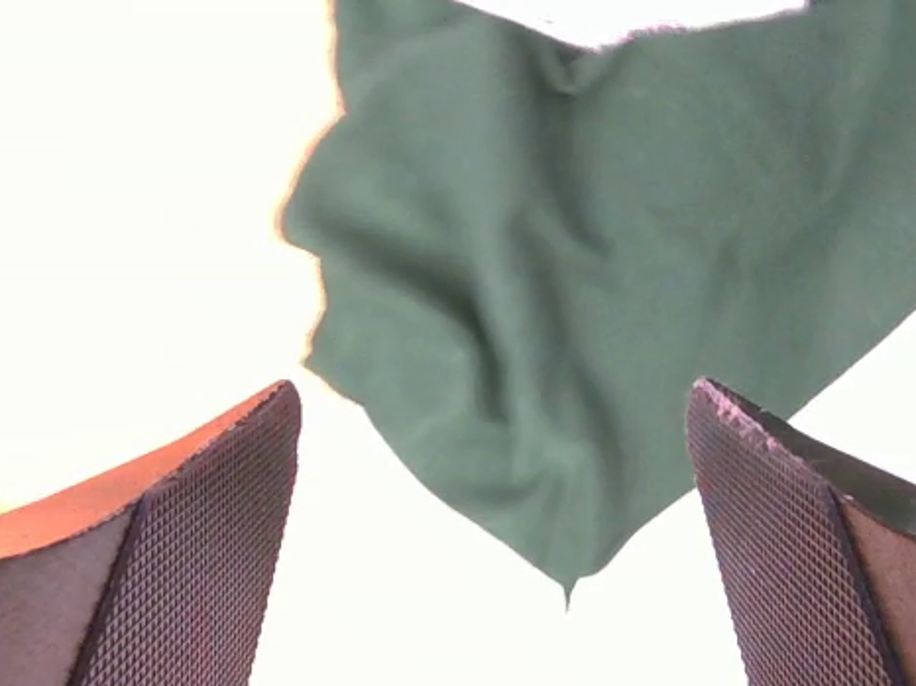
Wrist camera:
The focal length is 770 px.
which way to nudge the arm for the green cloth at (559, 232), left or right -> right
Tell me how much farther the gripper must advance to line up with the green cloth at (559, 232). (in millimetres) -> 128
